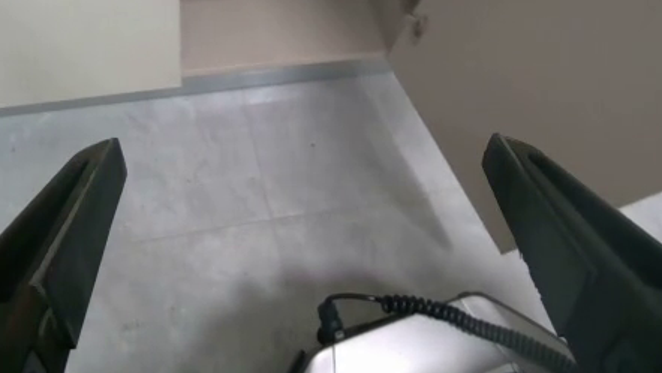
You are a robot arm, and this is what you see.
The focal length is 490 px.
Between the spot at (258, 303) and the open door @ (604, 48), the one that lies farther from the camera is the spot at (258, 303).
Comparing how far the spot at (166, 310) and the spot at (486, 267) are from the camera, the nearer is the spot at (166, 310).
The distance from the open door @ (604, 48) to the spot at (166, 310) is 0.676 m.
Between the spot at (276, 111) and the spot at (385, 132), the distance is 0.221 m.
The estimated depth of the spot at (318, 102) from the camera is 0.963 m.
From the lens, the spot at (276, 111) is about 0.931 m away.
